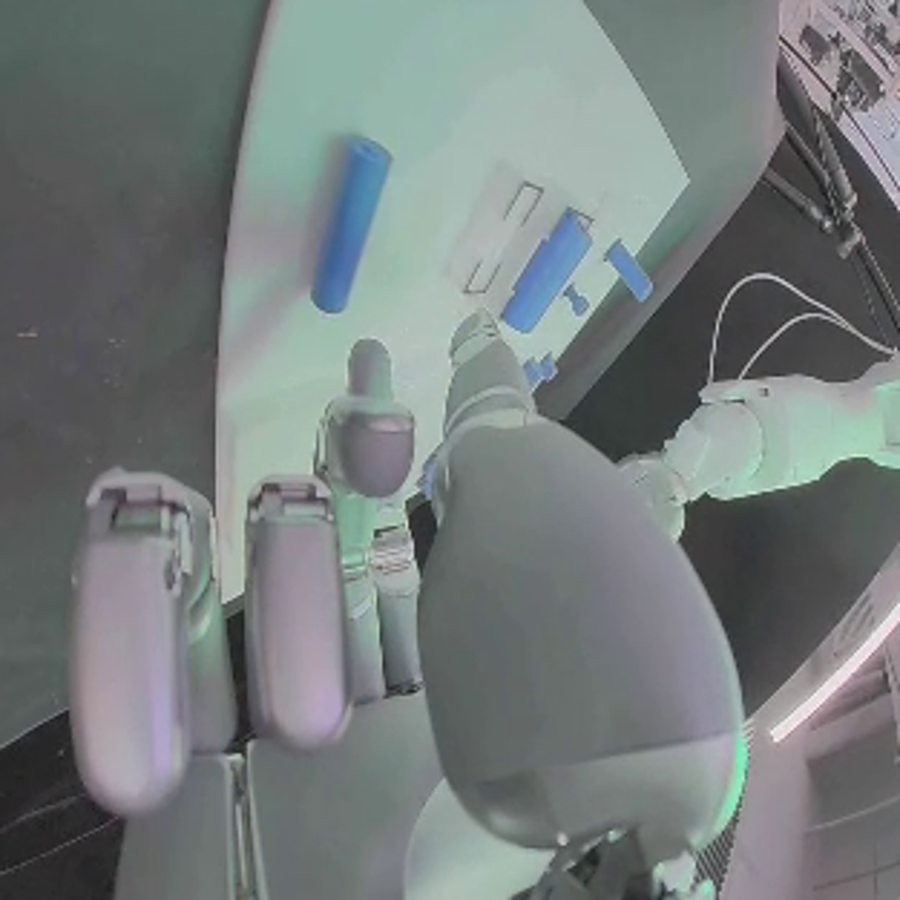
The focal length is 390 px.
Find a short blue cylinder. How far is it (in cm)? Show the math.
Position in the image: (366, 162)
Edge pixels: (321, 308), (373, 143)
Size in pixels = √((373 − 321)² + (308 − 143)²) = 173 px
Real size ≈ 4.8 cm
Depth = focal length × real size / size in pixels = 390 × 4.8 / 173 = 10.8 cm
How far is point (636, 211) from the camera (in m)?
0.278
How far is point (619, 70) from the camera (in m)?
0.147
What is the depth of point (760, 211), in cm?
53.8
